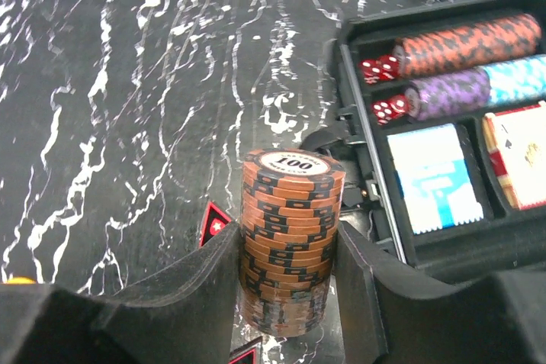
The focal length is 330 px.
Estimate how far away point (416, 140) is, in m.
0.301
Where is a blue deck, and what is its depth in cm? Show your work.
Pixel: (434, 179)
Edges: (422, 129), (449, 226)
Size in pixels = √((449 − 422)² + (226 − 129)²) = 101 px
Physical size ≈ 9.1 cm
Depth = focal length × physical size / size in pixels = 330 × 9.1 / 101 = 29.7 cm
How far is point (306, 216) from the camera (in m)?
0.118
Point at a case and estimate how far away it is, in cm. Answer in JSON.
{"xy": [495, 248], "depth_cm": 31.0}
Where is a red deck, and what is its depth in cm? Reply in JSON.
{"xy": [533, 156], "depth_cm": 30.4}
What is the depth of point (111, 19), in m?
0.350
